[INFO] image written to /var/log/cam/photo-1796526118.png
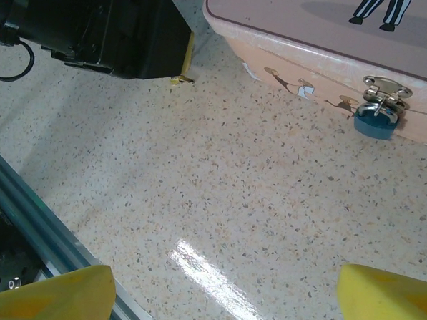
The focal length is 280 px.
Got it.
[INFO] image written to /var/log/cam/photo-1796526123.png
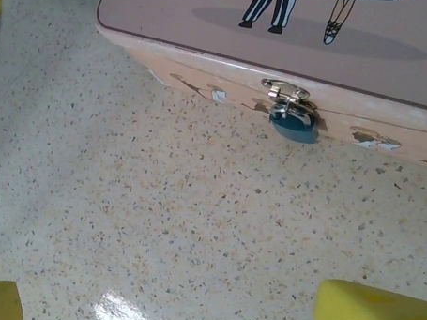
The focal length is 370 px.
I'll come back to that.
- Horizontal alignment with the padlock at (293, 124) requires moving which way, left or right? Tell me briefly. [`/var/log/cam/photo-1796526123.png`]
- Right.
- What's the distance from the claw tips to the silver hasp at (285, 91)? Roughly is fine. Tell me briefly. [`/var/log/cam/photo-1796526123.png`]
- Looks like 12 centimetres.
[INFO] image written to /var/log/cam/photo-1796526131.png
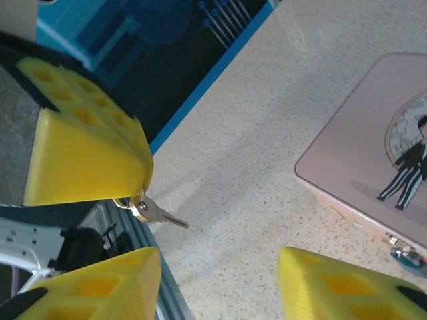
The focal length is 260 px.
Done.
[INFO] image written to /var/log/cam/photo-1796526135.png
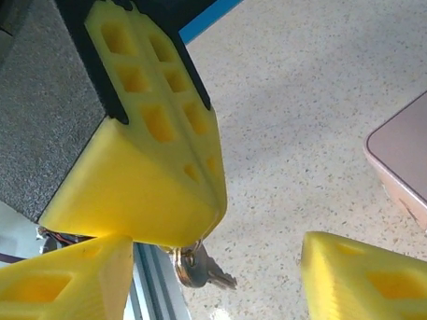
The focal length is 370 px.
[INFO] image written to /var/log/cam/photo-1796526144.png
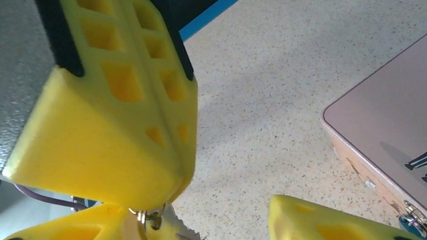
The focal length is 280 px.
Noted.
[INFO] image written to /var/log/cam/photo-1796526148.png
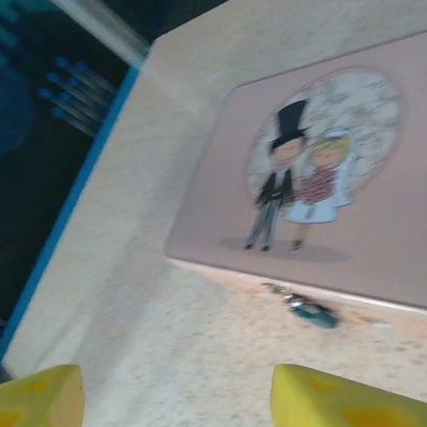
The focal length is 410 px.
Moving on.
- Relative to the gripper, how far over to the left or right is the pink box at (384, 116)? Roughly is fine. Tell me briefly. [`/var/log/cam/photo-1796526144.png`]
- Around 17 centimetres to the right.
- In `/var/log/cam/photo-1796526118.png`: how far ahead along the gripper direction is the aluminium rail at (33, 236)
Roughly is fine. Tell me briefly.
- 20 centimetres in the pointing direction.
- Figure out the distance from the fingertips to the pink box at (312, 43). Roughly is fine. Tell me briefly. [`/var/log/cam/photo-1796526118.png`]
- Something like 12 centimetres.
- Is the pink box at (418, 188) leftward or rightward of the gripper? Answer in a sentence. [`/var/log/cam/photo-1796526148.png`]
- It's right for the pink box at (418, 188).
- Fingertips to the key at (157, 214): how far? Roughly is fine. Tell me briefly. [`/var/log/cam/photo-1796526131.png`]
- My estimate: 3 centimetres.
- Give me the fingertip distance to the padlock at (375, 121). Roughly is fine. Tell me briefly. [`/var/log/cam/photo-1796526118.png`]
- Around 14 centimetres, I'd say.
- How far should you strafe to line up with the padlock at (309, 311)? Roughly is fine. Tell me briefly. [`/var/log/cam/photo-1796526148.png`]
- 9 centimetres to the right, approximately.
